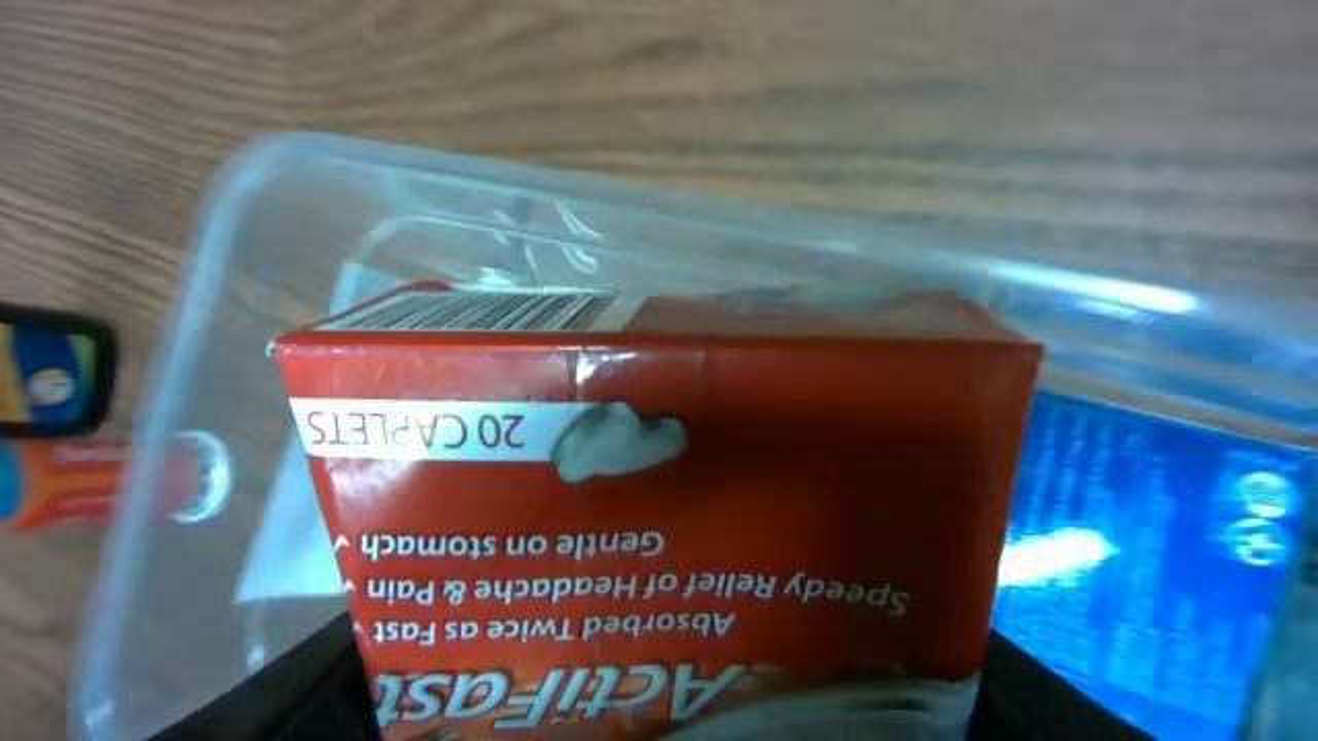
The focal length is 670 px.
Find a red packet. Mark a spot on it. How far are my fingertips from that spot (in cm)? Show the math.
Where the fingertips would meet: at (651, 613), depth: about 9.5 cm
Red packet: at (666, 492), depth: about 6.1 cm
Forward = object depth - fingertip depth = 6.1 - 9.5 = -3.4 cm
Right of the fingertips: about 0.1 cm
Down from the fingertips: about -2.4 cm
Straight-line distance = sqrt(forward^2 + right^2 + down^2) = sqrt((-3.4)^2 + 0.1^2 + (-2.4)^2) = 4.2 cm
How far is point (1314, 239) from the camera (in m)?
0.163
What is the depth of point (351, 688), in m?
0.069
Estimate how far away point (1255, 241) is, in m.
0.166
